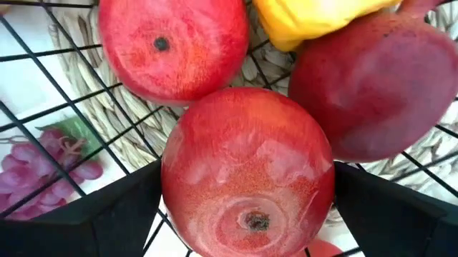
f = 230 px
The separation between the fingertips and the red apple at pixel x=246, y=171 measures 1.3 inches.
